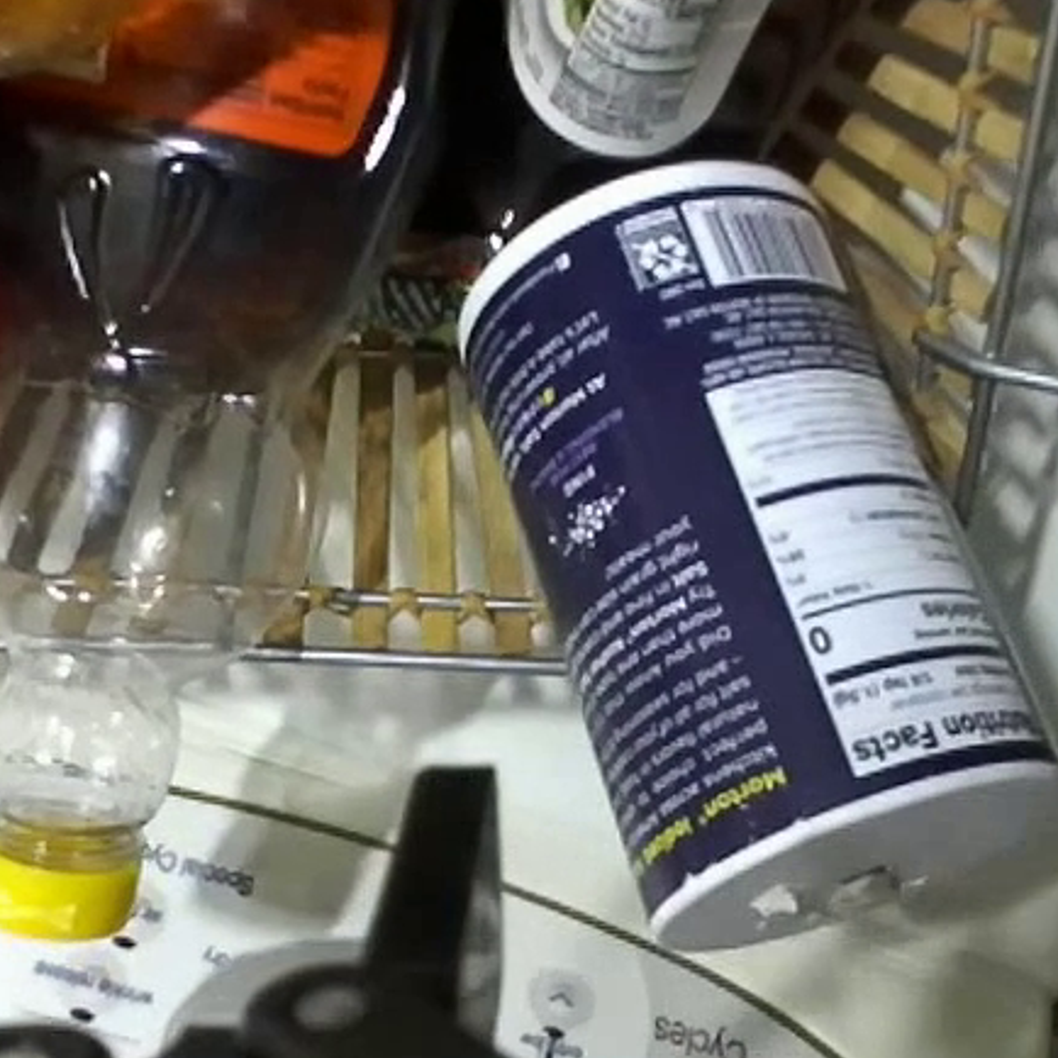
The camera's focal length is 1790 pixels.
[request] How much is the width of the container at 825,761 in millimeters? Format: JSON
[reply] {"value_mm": 76}
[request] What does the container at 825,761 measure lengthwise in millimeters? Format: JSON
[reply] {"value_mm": 147}
